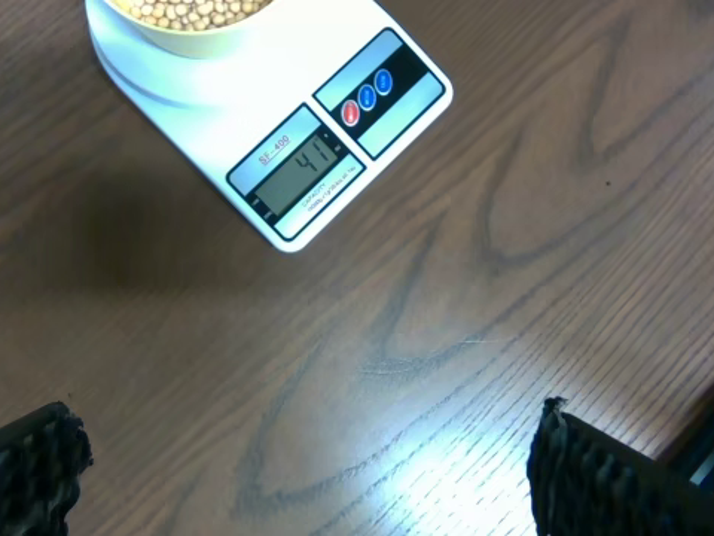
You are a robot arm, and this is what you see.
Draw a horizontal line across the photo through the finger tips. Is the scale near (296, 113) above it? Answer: yes
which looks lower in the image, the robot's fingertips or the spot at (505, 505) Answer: the spot at (505, 505)
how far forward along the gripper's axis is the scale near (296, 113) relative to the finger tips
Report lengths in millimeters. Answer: 233
